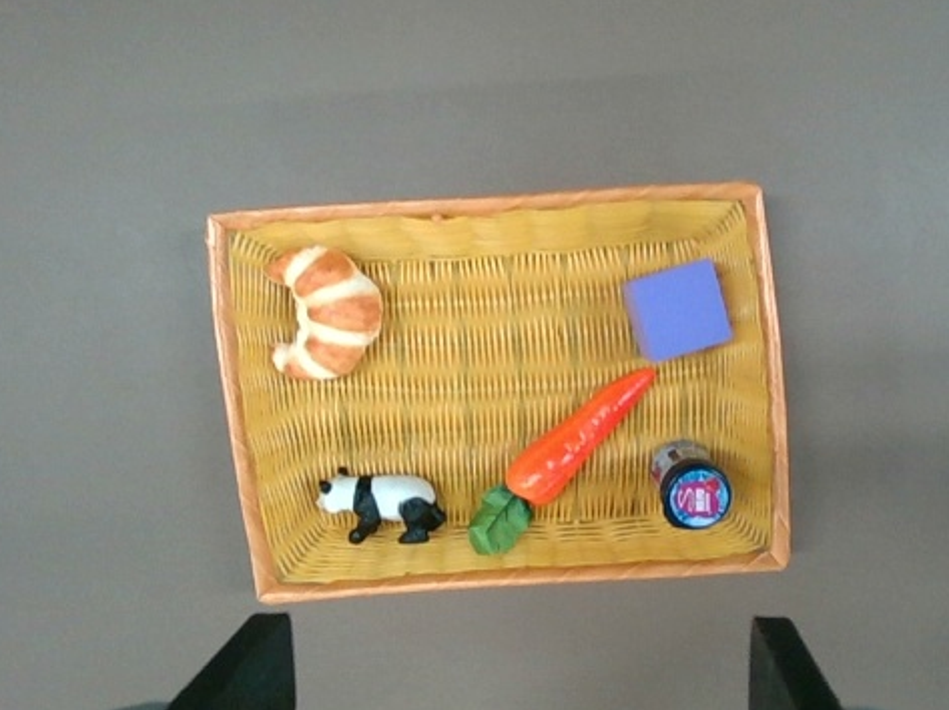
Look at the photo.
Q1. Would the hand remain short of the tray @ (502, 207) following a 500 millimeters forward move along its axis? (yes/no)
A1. no

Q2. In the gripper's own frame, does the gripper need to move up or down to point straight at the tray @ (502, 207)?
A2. up

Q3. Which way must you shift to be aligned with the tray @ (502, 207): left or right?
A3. left

